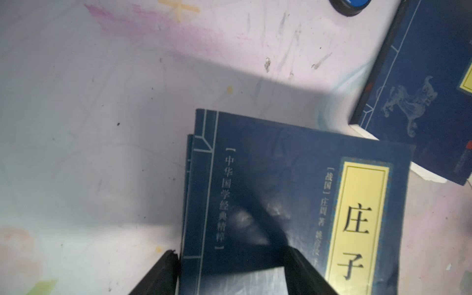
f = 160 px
In which lateral direction, left or right, does the cover at <268, 166> sit relative to the gripper?
=> With respect to the fingers, the cover at <268, 166> is located on the right.
I'd like to know the vertical offset, gripper frame, from my fingers' line to the cover at <268, 166>. (Unit: millimetres)
=> Seen from the wrist camera, the cover at <268, 166> sits off the gripper axis vertically, at 44 millimetres up.
